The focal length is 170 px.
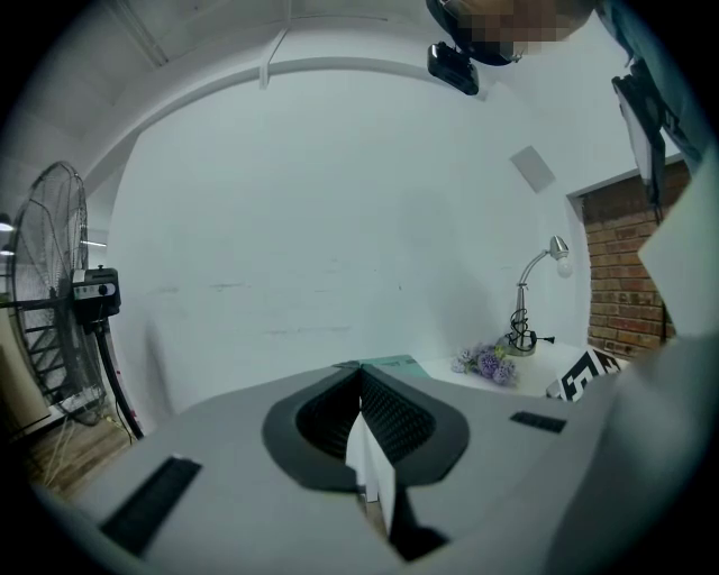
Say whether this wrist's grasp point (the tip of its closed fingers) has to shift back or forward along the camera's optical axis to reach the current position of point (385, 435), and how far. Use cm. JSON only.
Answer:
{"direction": "back", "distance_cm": 3.4}

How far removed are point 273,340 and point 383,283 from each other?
0.379m

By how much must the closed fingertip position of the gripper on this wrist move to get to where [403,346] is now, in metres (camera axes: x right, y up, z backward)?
(0.133, -0.140, -0.403)

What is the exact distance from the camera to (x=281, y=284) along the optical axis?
1.558 feet

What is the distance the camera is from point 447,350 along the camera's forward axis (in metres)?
0.529

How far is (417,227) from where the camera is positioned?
0.514 meters

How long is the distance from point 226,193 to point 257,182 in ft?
0.401

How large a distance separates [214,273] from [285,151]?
47.8cm

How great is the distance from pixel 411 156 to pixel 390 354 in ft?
2.260

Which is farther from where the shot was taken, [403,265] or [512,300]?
[512,300]

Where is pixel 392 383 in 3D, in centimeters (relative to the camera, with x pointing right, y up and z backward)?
(1.7, -5.1, -8.0)

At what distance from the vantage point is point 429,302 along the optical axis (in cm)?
52.0

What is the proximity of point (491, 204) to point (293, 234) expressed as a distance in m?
0.755

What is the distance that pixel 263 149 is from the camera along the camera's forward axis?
1.499 ft

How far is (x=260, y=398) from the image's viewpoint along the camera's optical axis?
6.1 cm

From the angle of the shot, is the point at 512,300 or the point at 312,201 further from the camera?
the point at 512,300

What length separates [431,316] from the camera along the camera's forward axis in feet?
1.711

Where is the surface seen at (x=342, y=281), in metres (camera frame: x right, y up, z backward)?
(-0.051, 0.013, -0.493)

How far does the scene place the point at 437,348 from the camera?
525mm

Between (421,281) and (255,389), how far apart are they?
51.7 centimetres

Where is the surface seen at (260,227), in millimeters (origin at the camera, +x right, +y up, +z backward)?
(-307, 180, -465)

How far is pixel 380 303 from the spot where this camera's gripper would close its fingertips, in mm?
398

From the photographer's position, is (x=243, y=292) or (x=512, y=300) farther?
(x=512, y=300)

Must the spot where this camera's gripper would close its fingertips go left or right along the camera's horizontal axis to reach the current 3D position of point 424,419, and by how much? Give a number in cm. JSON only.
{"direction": "right", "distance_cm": 1.8}

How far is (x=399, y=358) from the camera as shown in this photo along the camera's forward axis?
48.8 centimetres
